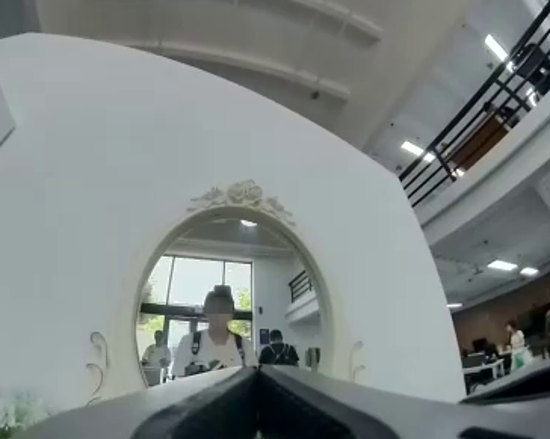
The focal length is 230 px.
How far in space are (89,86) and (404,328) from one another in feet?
5.443

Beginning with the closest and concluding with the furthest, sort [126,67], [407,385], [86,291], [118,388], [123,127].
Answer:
[118,388] < [86,291] < [407,385] < [123,127] < [126,67]

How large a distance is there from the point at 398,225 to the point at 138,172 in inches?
39.64

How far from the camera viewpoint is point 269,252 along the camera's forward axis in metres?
0.627

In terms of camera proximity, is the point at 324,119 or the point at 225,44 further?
the point at 324,119

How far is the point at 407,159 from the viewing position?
16.595ft

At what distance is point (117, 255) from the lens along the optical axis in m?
0.456

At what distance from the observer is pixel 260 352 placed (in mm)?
456

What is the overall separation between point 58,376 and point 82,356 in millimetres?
69

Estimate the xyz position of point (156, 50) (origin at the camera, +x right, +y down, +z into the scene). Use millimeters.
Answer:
(-2103, -3235, 3490)

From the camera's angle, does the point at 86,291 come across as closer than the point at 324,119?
Yes

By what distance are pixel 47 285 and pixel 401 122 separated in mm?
5572

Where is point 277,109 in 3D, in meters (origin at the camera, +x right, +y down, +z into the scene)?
(0.018, -0.595, 1.189)

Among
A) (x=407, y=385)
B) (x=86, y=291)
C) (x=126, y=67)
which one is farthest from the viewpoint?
(x=126, y=67)

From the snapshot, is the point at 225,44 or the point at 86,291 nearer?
the point at 86,291

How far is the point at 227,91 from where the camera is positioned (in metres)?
1.155

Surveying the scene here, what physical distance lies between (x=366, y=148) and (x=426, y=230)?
7.813 feet

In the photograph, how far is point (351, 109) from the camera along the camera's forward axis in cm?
461.2

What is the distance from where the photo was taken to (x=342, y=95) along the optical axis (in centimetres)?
443.5

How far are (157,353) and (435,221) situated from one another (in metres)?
3.120

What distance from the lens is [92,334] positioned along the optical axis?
328 millimetres

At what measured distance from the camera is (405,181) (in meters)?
3.373

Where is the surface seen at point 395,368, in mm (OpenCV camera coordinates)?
(332, 388, 499)
